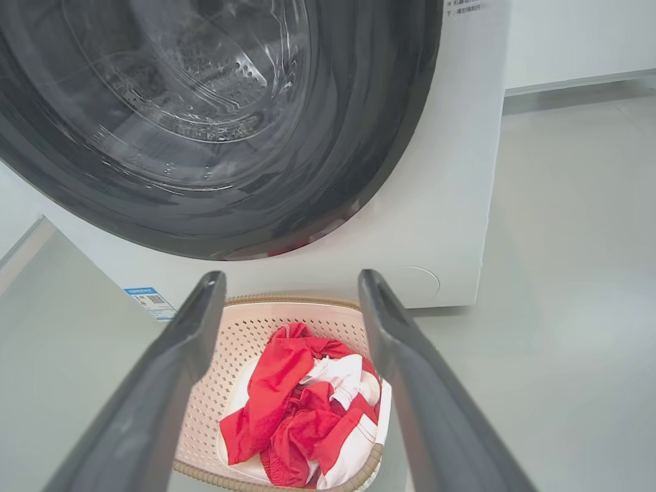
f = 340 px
**Question:** Between pixel [80, 358] and pixel [229, 404], which is nearer the lens? Answer in a sentence.
**Answer:** The nearer one is pixel [229, 404].

**Question:** how far away is pixel [291, 424] from the camera in this shot
I need it in metres. No need to be exact. Tell me briefly.
**Answer:** 0.40 meters, roughly.

**Question:** How far from the camera would you say pixel [255, 172] is in metres? No need to be exact. Tell me briefly.
**Answer:** Around 0.40 meters.

**Question:** Please give distance of pixel [255, 172] from pixel [291, 424]. I need it in metres. No need to be exact. Tell me briefly.
**Answer:** 0.31 meters or so.

**Question:** Please report the distance between the lens and pixel [438, 26]. I need it in metres. No need to be exact. Tell me briefly.
**Answer:** Somewhere near 0.28 meters.

**Question:** Depth difference? pixel [44, 259] vs. pixel [159, 272]. I need it in metres. No need to be exact. Answer in a sentence.
**Answer:** The gap is 0.53 meters.

**Question:** Work out how far pixel [229, 404] is from pixel [80, 358]. I need it in metres. No need to be exact. Answer in a sentence.
**Answer:** The distance is about 0.44 meters.

